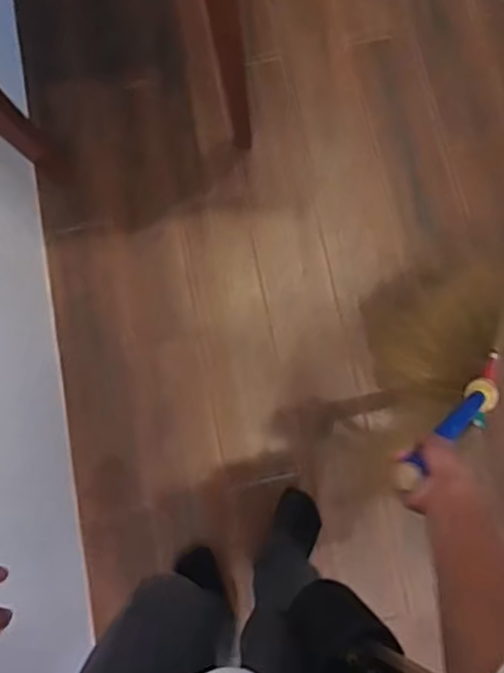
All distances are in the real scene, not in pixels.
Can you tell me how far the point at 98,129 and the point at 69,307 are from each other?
1.364 feet

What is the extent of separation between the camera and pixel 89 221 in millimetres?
1334

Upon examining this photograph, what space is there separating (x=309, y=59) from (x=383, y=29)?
187 mm

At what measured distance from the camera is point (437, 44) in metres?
1.308

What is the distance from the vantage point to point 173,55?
4.465ft

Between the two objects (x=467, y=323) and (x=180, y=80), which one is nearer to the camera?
(x=467, y=323)

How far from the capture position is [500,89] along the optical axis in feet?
4.067

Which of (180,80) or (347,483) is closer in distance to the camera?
(347,483)

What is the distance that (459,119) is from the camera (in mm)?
1299

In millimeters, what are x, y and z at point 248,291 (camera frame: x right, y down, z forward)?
(-8, -100, 1314)

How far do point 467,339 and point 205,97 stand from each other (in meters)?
0.779

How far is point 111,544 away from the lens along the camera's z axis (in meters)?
1.269

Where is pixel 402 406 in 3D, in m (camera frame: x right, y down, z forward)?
(0.323, 0.148, 1.305)

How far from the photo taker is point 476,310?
3.987 ft

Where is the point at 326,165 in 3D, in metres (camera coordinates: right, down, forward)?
(0.164, -0.375, 1.294)

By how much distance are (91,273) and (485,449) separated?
909mm

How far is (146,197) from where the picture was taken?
1349 mm

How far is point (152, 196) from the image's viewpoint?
134.9 cm

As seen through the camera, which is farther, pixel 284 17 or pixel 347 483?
pixel 284 17

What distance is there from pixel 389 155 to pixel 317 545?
0.813 meters

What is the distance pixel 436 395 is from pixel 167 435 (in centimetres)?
56.8
